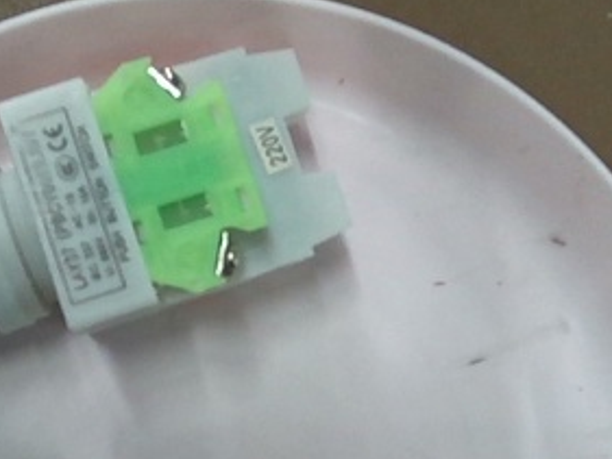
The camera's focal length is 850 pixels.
Input: Is there a green-and-white switch in this image?
Output: yes
Input: Find the pink plate and give the pixel.
Output: (556, 436)
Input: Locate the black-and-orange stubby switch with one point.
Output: not in frame
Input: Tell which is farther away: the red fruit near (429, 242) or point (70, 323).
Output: not found
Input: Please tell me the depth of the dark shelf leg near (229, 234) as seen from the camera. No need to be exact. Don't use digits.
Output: no dark shelf leg in view
